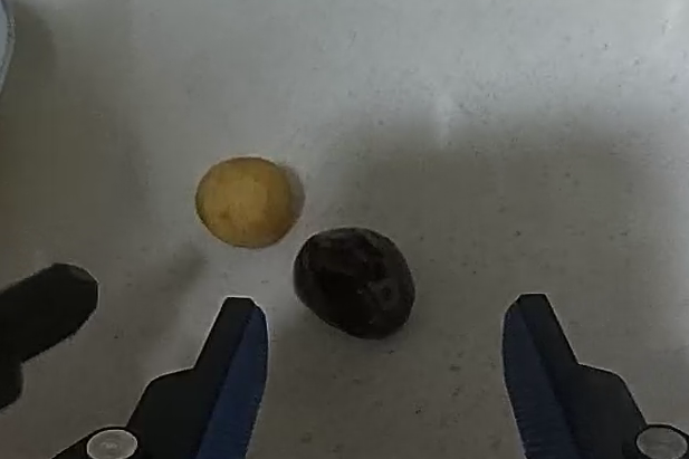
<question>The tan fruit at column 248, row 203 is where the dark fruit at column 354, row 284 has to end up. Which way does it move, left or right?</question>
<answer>Left</answer>
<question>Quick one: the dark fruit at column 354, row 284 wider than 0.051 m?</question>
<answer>No</answer>
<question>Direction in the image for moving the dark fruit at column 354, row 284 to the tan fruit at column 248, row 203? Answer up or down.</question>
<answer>Up</answer>
